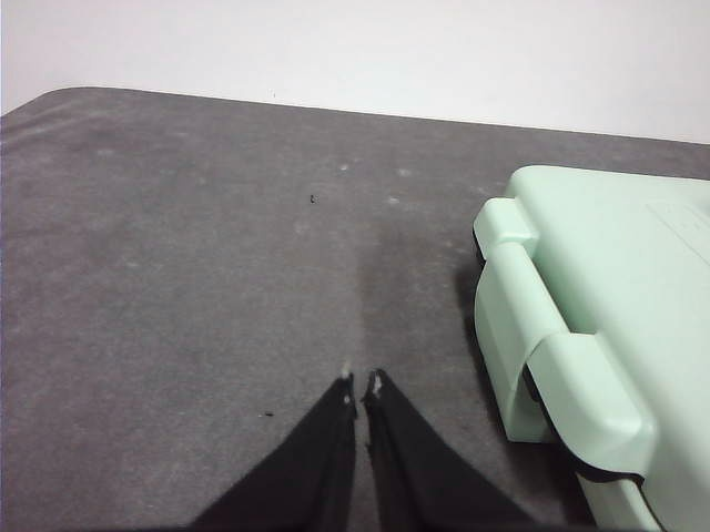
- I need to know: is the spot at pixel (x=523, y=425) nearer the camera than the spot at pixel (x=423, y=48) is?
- Yep.
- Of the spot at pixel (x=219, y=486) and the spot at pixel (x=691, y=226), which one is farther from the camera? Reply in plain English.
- the spot at pixel (x=691, y=226)
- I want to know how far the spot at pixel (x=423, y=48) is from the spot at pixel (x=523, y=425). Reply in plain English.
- About 544 mm, straight-line.
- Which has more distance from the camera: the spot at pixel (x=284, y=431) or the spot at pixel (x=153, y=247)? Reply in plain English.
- It's the spot at pixel (x=153, y=247).
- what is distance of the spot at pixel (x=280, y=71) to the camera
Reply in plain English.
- The camera is 666 mm from the spot at pixel (x=280, y=71).
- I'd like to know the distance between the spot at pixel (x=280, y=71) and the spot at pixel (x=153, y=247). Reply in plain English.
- Around 389 mm.
